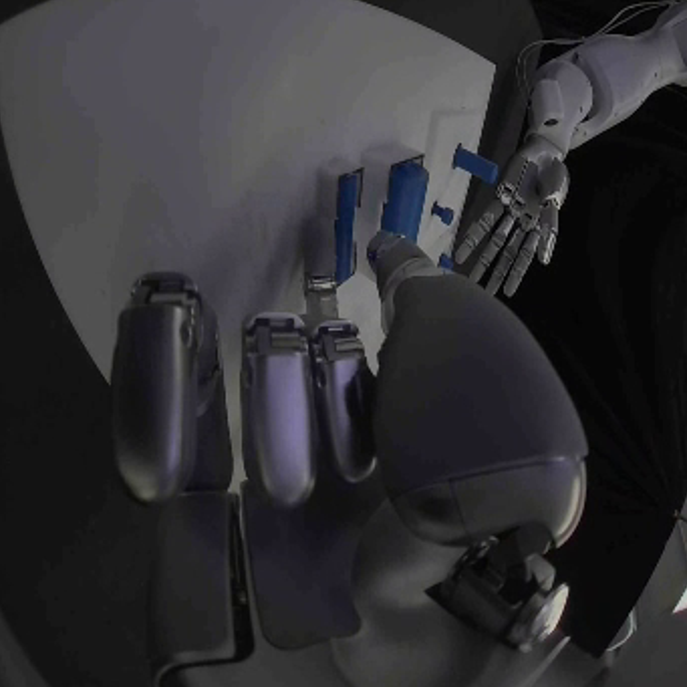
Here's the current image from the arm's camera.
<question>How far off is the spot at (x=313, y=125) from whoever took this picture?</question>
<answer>12.2 centimetres</answer>
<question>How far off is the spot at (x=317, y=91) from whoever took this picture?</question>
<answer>11.2 centimetres</answer>
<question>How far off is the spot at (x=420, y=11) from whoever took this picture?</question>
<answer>12.6 centimetres</answer>
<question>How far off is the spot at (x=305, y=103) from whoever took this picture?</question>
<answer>11.1 centimetres</answer>
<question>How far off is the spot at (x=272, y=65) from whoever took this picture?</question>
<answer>9.0 centimetres</answer>
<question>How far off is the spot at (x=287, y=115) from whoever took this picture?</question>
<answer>10.8 centimetres</answer>
